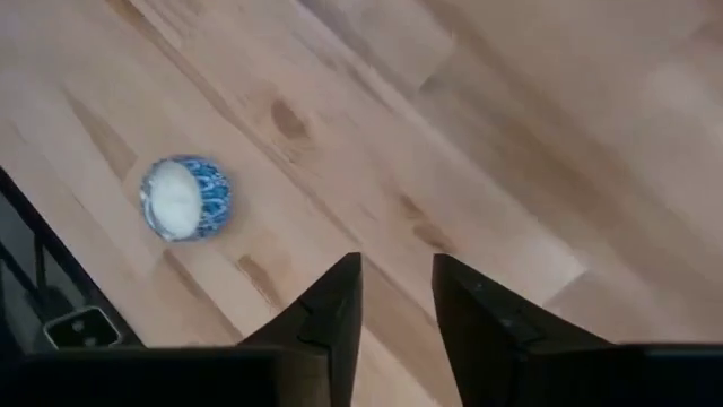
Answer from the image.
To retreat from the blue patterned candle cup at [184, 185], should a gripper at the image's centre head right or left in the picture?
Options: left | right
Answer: right
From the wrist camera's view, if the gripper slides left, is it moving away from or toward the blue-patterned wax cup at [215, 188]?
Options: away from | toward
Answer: toward
